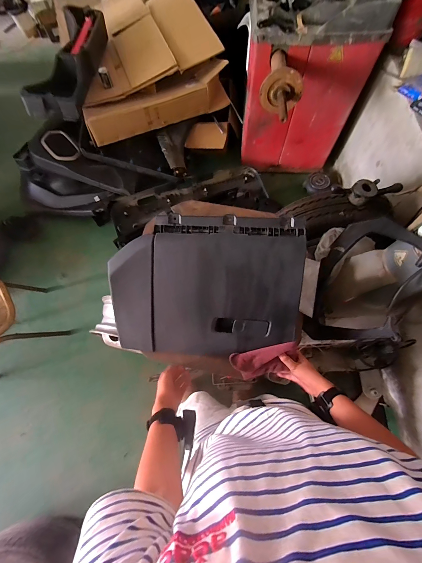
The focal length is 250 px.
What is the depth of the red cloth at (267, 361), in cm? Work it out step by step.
Endpoints: (230, 364), (297, 349)
Physical size ≈ 17.7 cm
Size in the image = √((297 - 230)² + (364 - 349)²) = 69 px
Depth = focal length · physical size / size in the image = 250 · 17.7 / 69 = 64.1 cm
